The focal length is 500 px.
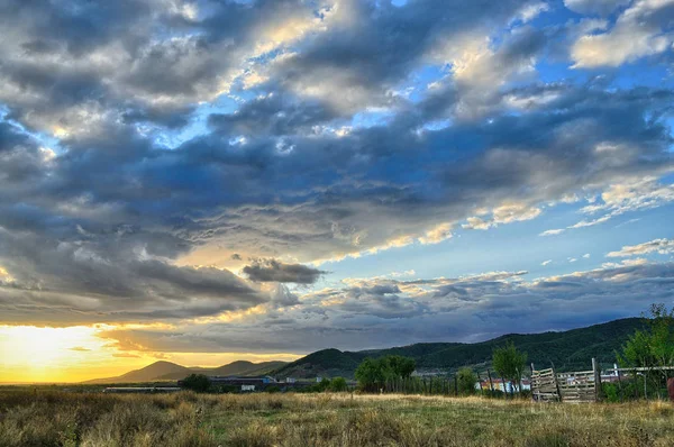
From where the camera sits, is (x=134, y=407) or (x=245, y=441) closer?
(x=245, y=441)

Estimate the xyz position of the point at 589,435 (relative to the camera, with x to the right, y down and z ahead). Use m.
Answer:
(5.40, 4.54, 10.80)

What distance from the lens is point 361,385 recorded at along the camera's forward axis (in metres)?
74.2

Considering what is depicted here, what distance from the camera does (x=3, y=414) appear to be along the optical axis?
18.6 metres

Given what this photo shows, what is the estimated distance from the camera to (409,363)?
78.1m

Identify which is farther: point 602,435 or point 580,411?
point 580,411

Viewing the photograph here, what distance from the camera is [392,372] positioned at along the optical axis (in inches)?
2876

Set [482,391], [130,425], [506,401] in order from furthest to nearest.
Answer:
[482,391]
[506,401]
[130,425]

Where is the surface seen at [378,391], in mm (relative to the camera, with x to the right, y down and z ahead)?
(5665, 23202, 69625)

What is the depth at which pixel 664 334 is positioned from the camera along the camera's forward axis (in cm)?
3453

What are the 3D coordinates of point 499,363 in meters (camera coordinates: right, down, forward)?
(16.50, 14.21, 51.22)

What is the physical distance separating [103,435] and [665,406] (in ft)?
74.9

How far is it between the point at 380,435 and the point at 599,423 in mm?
6471

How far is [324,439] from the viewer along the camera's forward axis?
12.6 meters

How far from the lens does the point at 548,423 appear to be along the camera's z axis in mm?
13297

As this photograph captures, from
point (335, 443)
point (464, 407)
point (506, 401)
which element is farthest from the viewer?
point (506, 401)

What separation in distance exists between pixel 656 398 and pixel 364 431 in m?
24.9

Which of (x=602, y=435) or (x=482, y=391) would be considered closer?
(x=602, y=435)

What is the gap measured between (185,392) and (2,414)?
20.5 meters

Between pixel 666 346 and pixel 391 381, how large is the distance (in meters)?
39.0

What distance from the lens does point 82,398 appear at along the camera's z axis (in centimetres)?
2600

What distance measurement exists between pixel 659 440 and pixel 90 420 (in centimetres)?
1831

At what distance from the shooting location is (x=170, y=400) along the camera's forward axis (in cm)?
3177
